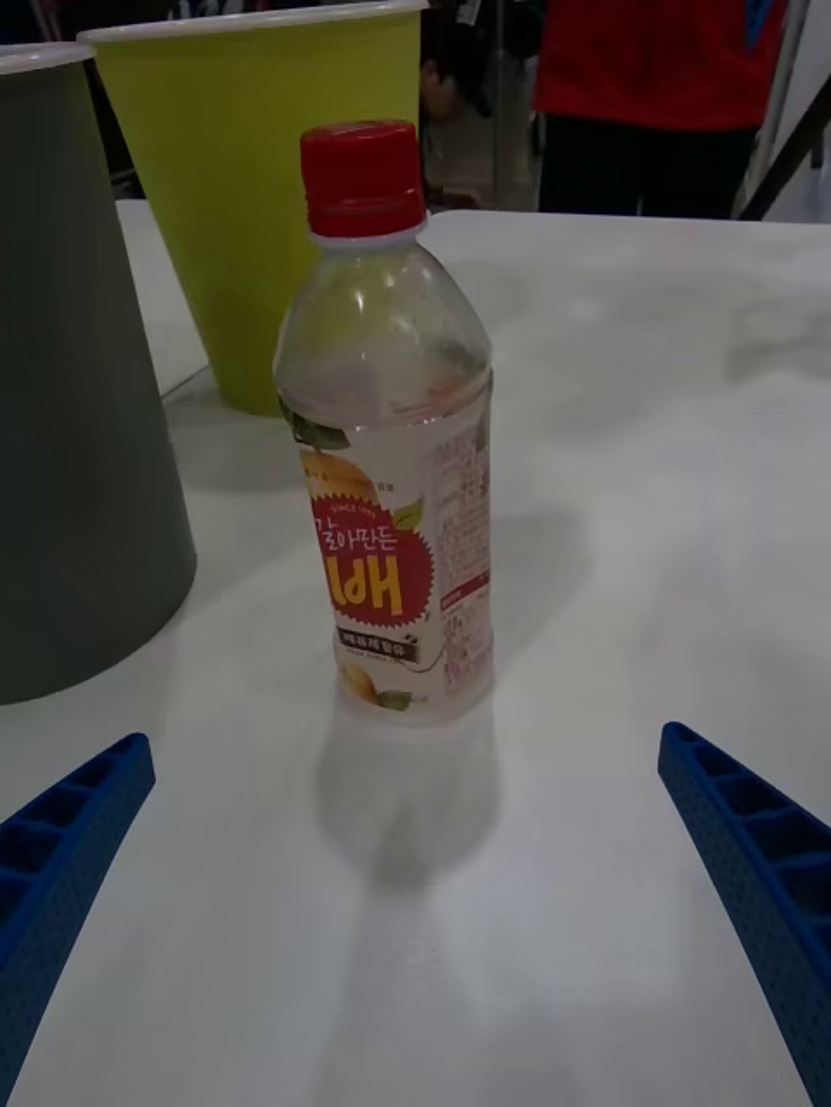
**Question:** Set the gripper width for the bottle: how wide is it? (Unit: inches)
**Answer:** around 2.4 in

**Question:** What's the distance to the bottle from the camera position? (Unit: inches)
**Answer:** around 7.4 in

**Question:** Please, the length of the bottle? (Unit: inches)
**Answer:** around 7.8 in

